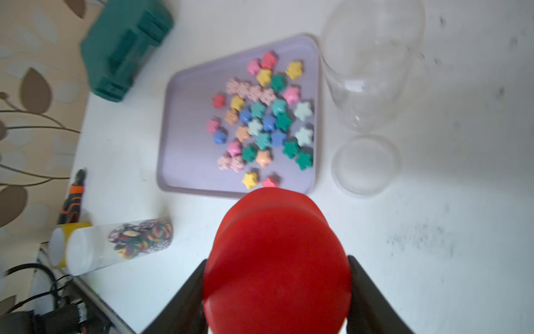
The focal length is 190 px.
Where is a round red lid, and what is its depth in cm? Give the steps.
Pixel: (274, 237)
Endpoints: (207, 260), (348, 260)
Size in pixels = 348 − 207 = 141 px
Actual size ≈ 5.8 cm
Distance from the camera = focal length × actual size ÷ size in pixels = 190 × 5.8 ÷ 141 = 7.8 cm
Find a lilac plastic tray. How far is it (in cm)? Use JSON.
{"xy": [188, 138], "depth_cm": 34.6}
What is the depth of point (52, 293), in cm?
45.2
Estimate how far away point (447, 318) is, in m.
0.176
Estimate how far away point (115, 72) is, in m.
0.425
